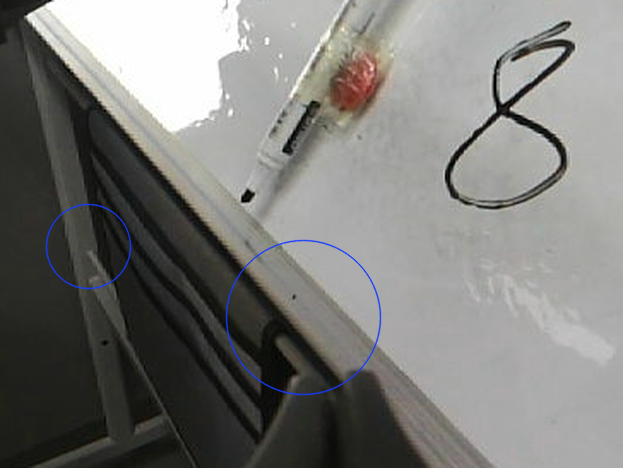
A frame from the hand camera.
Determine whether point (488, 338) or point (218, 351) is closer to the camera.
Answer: Point (488, 338)
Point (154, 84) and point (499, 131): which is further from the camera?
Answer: Point (154, 84)
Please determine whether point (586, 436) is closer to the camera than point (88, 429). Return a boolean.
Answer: True
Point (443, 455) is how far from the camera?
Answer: 288 mm
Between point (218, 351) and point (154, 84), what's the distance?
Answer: 205 mm
